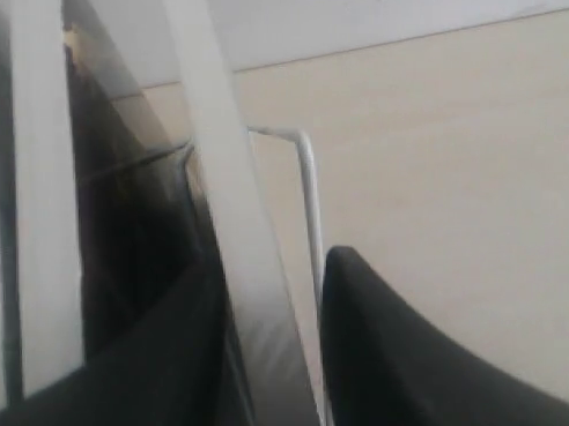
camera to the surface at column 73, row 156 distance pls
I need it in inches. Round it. 4in
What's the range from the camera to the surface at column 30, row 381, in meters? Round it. 0.10m
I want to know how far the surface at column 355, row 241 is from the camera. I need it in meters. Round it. 0.33m
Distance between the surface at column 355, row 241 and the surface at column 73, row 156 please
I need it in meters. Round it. 0.24m
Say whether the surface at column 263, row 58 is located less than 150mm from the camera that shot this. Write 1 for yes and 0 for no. 0
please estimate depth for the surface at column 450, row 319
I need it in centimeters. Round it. 32cm
